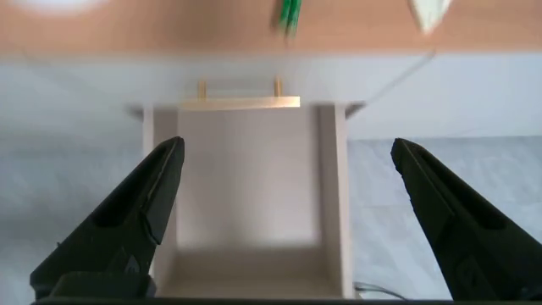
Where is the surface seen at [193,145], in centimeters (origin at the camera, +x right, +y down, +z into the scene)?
(-17.1, -1.7, 61.3)

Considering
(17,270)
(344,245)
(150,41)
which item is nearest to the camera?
(150,41)

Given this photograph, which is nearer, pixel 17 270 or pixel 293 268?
pixel 293 268

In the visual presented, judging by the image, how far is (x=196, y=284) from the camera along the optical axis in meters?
0.601

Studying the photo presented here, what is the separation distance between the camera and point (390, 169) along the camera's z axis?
3.190 feet

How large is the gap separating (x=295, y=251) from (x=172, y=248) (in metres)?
0.268

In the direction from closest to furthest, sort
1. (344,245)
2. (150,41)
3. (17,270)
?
1. (150,41)
2. (344,245)
3. (17,270)

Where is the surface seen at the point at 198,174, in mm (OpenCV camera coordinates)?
(-160, 47, 615)

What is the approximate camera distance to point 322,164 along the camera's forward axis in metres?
0.613

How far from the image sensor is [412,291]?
96.1 centimetres

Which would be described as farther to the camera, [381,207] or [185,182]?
[381,207]

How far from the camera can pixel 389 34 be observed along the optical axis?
21.7 centimetres

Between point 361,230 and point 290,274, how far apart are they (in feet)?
1.402

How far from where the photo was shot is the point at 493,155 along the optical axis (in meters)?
1.005

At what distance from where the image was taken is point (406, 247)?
3.125 feet

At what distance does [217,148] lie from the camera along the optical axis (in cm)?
61.8

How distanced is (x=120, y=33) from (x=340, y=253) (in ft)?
1.479

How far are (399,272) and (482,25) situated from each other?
93.5cm

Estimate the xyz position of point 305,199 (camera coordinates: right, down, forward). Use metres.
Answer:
(0.078, 0.103, 0.617)

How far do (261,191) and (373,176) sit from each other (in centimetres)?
51.7

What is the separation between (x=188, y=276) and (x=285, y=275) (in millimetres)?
217

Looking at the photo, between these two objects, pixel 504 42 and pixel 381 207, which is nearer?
pixel 504 42

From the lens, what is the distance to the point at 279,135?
0.621 m
